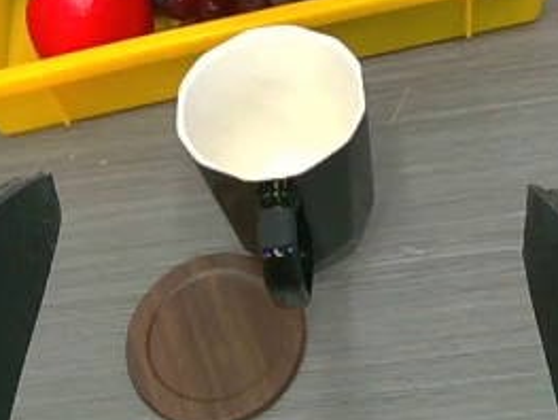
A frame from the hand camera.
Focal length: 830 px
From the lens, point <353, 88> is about 35 centimetres away.
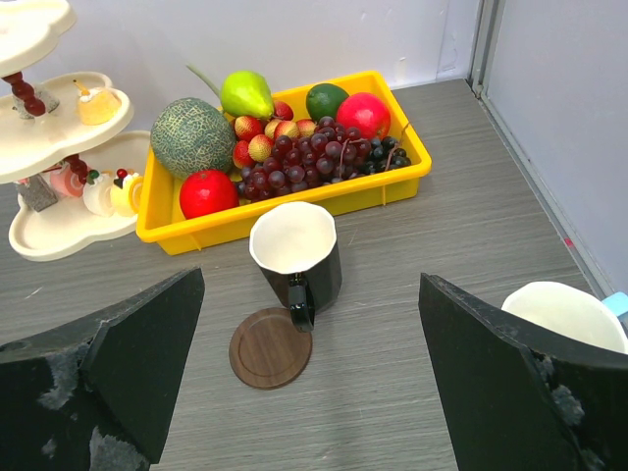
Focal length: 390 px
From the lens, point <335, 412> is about 36 centimetres away.
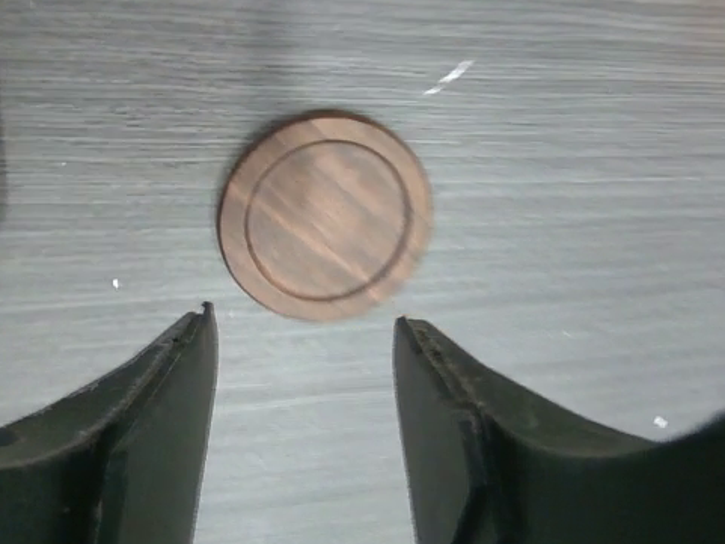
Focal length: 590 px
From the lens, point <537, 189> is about 27 centimetres away.
